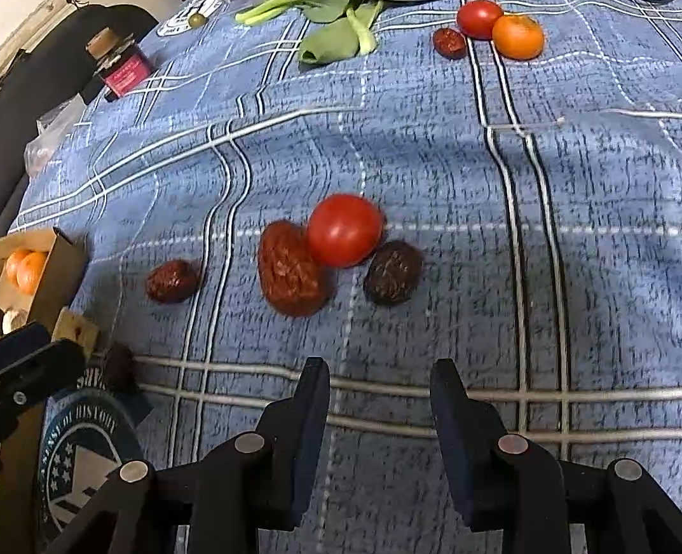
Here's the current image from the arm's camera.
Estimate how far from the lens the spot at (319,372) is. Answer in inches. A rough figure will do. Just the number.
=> 4
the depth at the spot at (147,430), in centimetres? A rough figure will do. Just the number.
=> 17
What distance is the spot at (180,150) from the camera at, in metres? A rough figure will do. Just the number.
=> 0.23
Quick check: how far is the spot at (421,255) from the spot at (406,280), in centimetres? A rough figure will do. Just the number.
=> 2
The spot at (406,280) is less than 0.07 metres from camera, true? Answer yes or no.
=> no
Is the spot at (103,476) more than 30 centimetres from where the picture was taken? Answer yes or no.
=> no
